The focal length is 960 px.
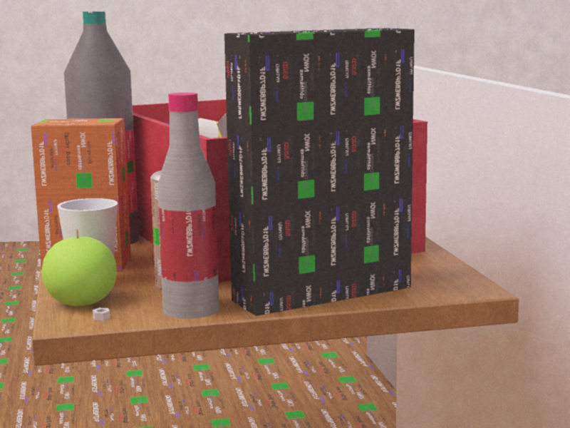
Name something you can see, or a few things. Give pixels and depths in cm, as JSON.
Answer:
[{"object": "box", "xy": [80, 175], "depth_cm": 115.8}, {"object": "nut", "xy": [101, 314], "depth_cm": 100.1}]

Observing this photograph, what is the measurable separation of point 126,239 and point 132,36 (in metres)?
2.790

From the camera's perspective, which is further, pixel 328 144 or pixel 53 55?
pixel 53 55

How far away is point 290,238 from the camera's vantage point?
1.012 meters

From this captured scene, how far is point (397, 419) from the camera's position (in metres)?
2.067

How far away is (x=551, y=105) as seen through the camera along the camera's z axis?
1.306m

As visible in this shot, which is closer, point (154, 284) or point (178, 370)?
point (154, 284)

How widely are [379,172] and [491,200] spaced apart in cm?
51.8

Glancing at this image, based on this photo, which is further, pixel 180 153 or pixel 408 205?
pixel 408 205

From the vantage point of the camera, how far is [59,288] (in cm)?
101.9

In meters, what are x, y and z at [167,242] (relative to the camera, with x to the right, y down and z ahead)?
(-0.121, 0.029, 0.994)

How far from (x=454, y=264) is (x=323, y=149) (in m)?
0.281

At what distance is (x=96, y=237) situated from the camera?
43.07 inches

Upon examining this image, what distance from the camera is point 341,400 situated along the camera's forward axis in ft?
7.870

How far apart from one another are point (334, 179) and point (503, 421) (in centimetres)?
68.6

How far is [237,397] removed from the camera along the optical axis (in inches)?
95.48

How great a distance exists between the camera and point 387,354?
2505 millimetres

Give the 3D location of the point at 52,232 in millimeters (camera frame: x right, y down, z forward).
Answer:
(-284, 23, 1174)
